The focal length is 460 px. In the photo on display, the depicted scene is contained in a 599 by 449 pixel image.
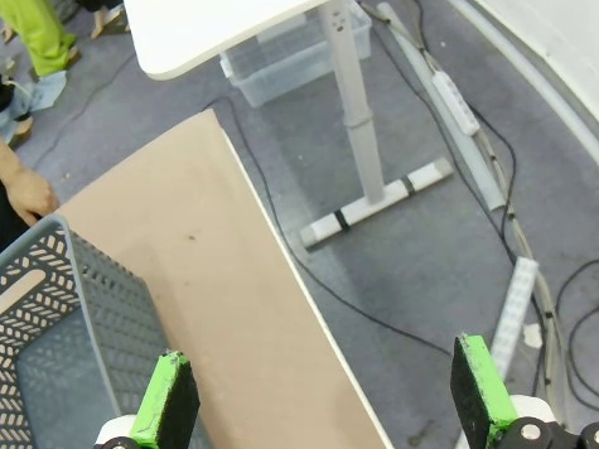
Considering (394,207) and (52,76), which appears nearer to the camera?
(394,207)

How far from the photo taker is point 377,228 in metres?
1.432

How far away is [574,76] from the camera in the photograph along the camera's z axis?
1.348 m

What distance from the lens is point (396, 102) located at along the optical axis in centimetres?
162.8

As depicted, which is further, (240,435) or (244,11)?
(244,11)

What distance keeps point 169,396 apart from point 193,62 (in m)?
0.567

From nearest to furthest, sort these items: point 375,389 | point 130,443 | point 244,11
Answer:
point 130,443
point 244,11
point 375,389

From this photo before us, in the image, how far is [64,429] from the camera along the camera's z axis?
410 mm

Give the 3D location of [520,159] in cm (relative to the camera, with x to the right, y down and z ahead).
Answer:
(73.7, -22.8, 140.8)

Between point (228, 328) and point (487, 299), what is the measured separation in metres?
1.041

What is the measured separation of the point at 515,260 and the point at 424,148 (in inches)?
19.46

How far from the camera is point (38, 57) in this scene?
2.060 meters

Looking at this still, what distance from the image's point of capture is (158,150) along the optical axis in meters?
0.546

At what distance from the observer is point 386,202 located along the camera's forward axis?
1.415 meters

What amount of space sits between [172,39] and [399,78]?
1.225m

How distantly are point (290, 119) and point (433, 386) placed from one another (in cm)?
106.9

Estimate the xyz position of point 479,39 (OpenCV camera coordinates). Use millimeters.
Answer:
(728, -777, 1688)

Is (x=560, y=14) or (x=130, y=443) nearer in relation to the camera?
(x=130, y=443)

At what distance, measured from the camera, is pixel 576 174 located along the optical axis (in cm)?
133.8

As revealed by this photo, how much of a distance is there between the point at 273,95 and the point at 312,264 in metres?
0.728

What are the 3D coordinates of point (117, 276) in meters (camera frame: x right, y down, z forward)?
(-0.168, 0.046, 0.399)

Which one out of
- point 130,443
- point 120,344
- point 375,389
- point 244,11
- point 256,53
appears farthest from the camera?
point 256,53

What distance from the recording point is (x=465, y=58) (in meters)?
1.651
